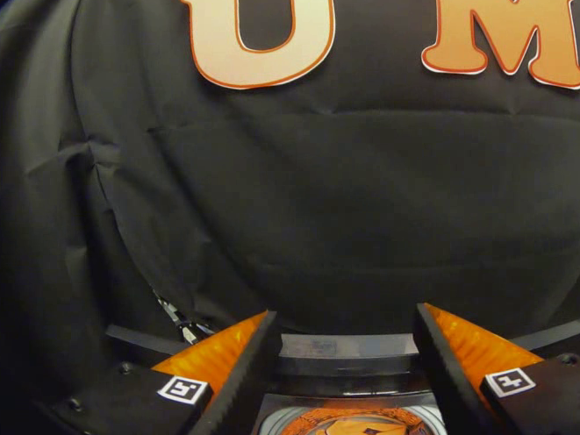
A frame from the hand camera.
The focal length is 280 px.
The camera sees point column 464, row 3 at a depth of 26.1 cm.
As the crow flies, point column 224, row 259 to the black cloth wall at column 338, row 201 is 37.5 cm.
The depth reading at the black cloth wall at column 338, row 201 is 54.8 cm.
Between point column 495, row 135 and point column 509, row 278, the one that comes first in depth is point column 495, row 135.
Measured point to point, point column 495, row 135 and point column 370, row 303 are 54.7 cm apart.
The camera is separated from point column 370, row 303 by 68.8 cm.
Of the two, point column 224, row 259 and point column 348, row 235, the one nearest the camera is point column 348, row 235.
